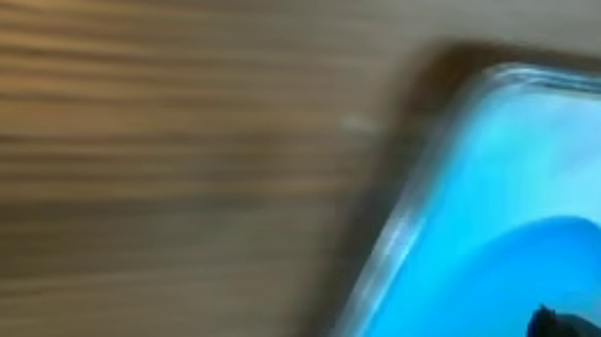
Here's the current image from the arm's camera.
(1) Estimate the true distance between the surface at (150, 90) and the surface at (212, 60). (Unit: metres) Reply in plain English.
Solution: Looks like 0.009m.
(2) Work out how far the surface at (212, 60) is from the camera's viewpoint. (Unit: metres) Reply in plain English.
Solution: Maybe 0.095m.
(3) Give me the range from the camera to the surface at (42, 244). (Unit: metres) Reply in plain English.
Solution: About 0.100m from the camera.
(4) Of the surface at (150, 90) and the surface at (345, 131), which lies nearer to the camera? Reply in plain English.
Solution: The surface at (150, 90), it seems.
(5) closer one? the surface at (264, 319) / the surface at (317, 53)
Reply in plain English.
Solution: The surface at (317, 53) is in front.
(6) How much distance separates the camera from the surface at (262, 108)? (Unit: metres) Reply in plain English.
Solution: 0.103m from the camera.
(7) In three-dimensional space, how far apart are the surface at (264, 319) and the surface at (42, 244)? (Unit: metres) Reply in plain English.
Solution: Looks like 0.046m.
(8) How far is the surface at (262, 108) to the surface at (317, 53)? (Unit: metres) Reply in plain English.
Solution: My estimate is 0.011m.
